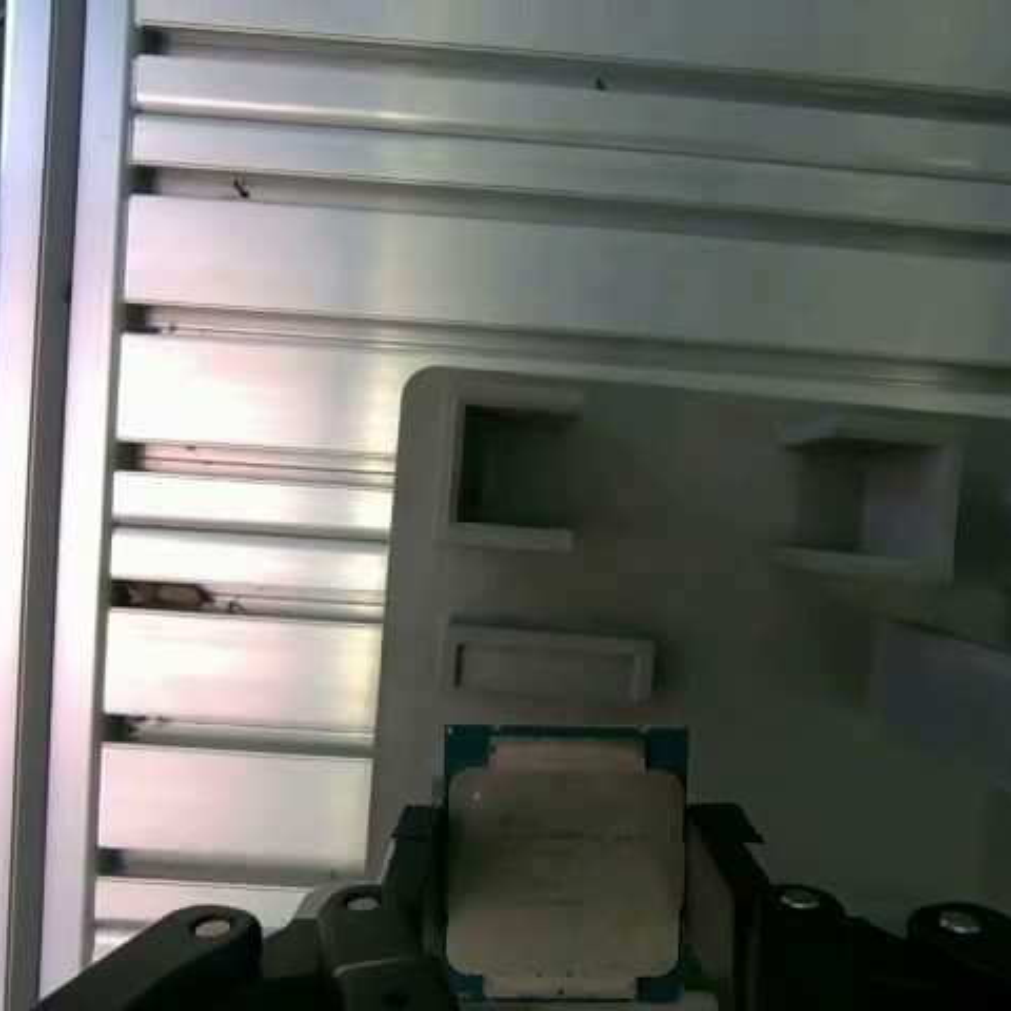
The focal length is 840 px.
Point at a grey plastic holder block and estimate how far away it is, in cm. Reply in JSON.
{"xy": [512, 662], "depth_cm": 22.6}
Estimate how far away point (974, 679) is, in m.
0.191
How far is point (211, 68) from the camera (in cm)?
23.6
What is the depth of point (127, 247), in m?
0.237
